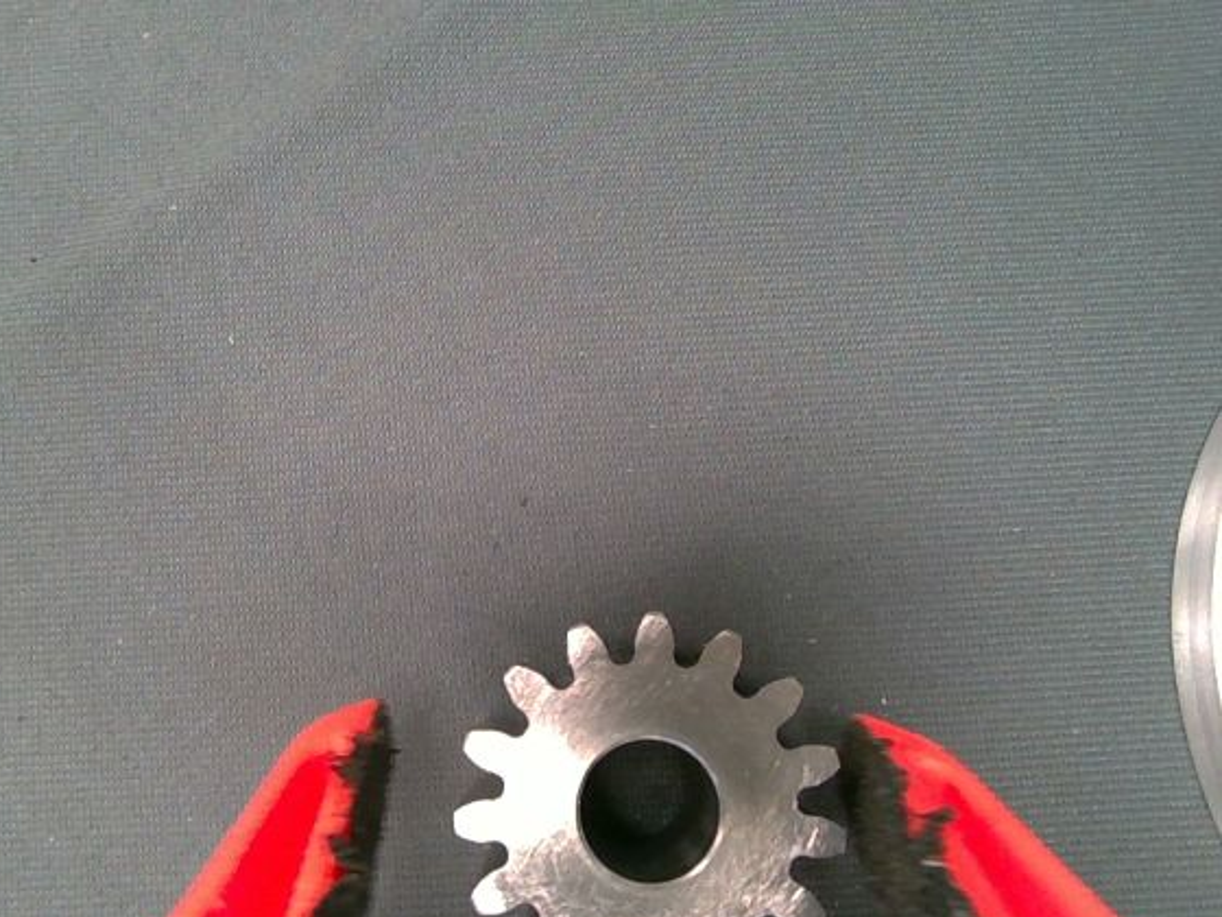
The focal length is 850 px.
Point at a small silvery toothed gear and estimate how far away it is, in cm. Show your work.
Location: (666, 894)
Opposite edges: (464, 805), (839, 825)
Size in the image = √((839 - 464)² + (825 - 805)²) = 376 px
Actual size ≈ 3.9 cm
Depth = focal length × actual size / size in the image = 850 × 3.9 / 376 = 8.8 cm
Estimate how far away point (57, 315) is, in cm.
12.6
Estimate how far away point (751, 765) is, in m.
0.087
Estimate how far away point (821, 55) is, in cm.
13.0
